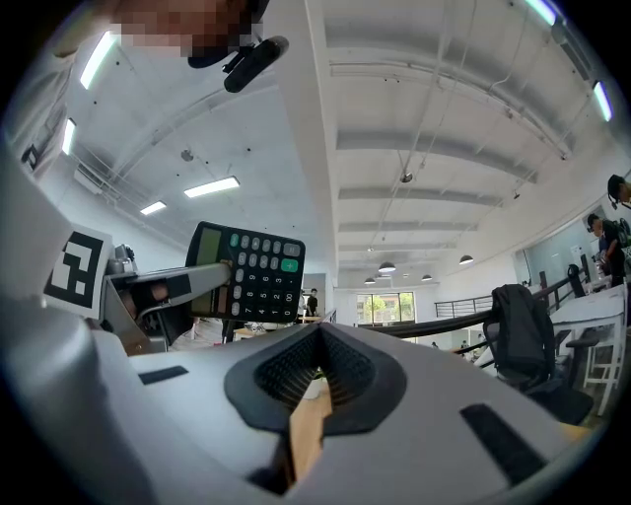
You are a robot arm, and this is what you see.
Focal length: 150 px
So how far away from us is the calculator in this picture in metres?
about 0.18 meters
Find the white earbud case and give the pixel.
not in view
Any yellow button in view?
no
